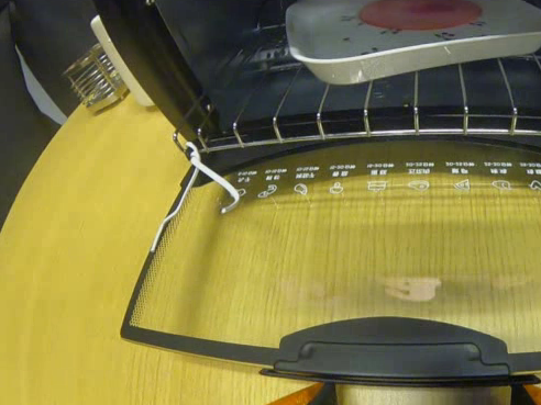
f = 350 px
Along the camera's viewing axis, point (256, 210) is 0.225 metres out.
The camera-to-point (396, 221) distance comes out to 0.177 metres.
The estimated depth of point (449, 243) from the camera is 0.155 metres.
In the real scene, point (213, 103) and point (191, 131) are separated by 0.023 metres, point to point.
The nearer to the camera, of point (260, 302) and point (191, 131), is point (260, 302).
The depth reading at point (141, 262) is 0.243 metres.
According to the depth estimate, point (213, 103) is 0.216 metres from the camera.
